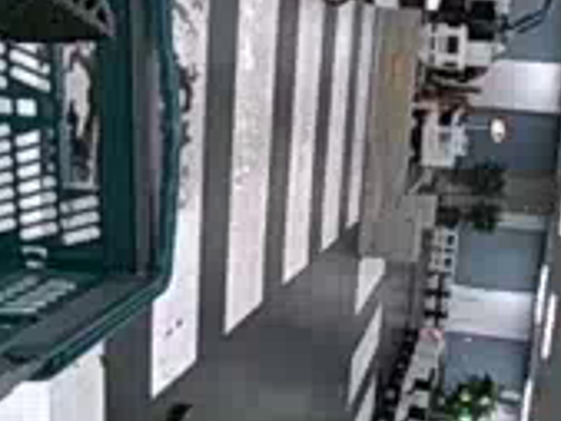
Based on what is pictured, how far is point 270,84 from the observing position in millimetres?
3588

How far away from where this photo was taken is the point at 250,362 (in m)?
3.753

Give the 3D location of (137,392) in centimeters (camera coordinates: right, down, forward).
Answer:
(-47.7, 62.6, 251.4)

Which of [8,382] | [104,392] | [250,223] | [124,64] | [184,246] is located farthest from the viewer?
[250,223]

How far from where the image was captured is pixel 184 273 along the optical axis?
110.34 inches

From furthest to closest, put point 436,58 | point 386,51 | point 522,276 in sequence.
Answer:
point 522,276 > point 436,58 > point 386,51

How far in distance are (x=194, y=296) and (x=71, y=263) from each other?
252.0cm

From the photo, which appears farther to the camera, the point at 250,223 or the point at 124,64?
the point at 250,223

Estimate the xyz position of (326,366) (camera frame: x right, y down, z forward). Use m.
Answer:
(0.387, 1.264, 5.778)

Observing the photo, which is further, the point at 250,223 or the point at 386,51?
the point at 386,51

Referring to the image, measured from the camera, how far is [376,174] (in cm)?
681.2

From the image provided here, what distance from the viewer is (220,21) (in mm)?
2894

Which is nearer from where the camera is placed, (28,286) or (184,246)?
(28,286)

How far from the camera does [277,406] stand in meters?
4.354

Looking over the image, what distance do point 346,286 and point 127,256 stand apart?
5.933 meters

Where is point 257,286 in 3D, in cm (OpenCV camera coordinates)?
(-10.7, 39.4, 373.3)

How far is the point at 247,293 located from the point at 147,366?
1.066 metres

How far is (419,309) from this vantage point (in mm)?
13663

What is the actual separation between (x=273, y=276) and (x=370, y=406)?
5.300 metres

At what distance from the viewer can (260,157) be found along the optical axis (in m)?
3.551

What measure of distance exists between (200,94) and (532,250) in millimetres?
11699

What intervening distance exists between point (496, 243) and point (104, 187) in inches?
540.76

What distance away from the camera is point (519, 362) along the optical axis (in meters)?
13.246
